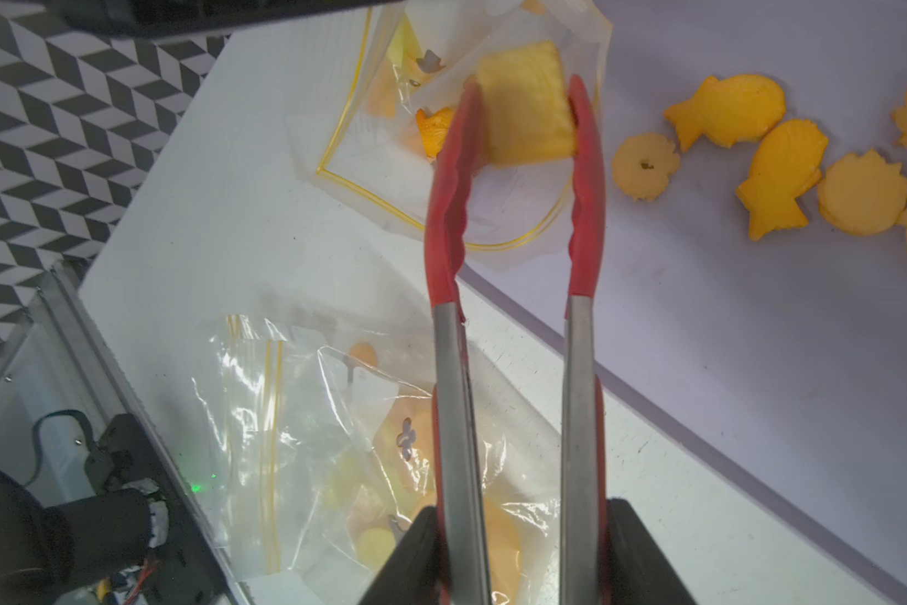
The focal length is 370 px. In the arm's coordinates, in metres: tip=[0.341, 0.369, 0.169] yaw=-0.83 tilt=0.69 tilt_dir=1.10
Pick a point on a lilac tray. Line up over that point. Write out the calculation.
Lilac tray: at (806, 350)
Going straight down, the gripper lands at: (510, 523)
Error right in the picture ≈ 0.132 m
Error up in the picture ≈ 0.050 m
Picture right, in the arm's axes = (cos(yaw), sin(yaw)) = (cos(-0.83), sin(-0.83)) = (0.675, -0.738)
Picture up, in the arm's axes = (-sin(yaw), cos(yaw)) = (0.738, 0.675)
Move = error right × picture right + error up × picture up = 0.132 × (0.675, -0.738) + 0.050 × (0.738, 0.675) = (0.126, -0.064) m
New position = tip + move = (0.341, 0.369) + (0.126, -0.064) = (0.467, 0.305) m
Distance to move = √(0.126² + (-0.064)²) = 0.141 m
Lined up before the move (within 0.02 m)? 0.141 ≥ 0.02, so no
